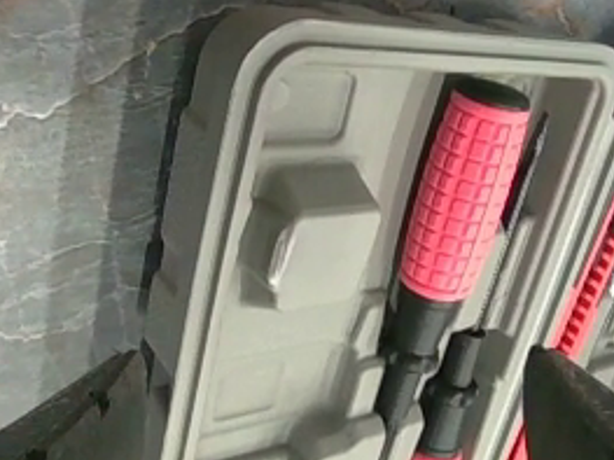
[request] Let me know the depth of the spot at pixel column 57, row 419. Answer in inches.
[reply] Its depth is about 4.4in.
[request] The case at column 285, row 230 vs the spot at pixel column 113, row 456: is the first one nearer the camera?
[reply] no
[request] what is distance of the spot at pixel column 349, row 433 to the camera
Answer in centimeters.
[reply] I'd estimate 25.3cm.
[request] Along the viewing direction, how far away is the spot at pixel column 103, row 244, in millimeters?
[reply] 197mm or so.
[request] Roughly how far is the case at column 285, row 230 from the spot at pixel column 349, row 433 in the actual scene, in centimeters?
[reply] About 8.0cm, straight-line.
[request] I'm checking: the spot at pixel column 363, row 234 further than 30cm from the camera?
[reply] no
